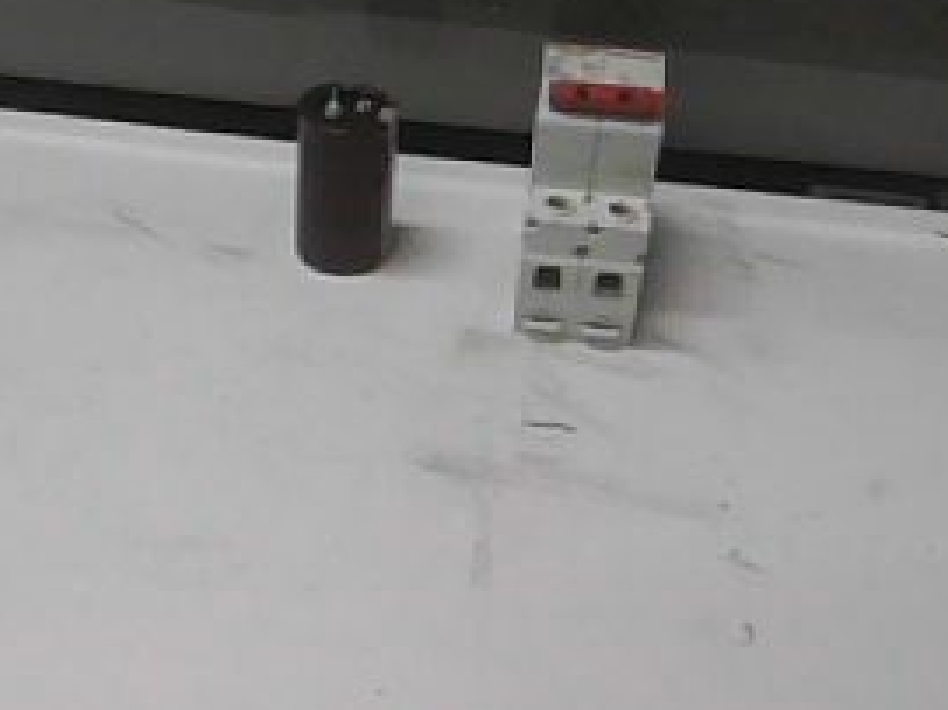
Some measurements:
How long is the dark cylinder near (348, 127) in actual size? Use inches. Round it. 2in
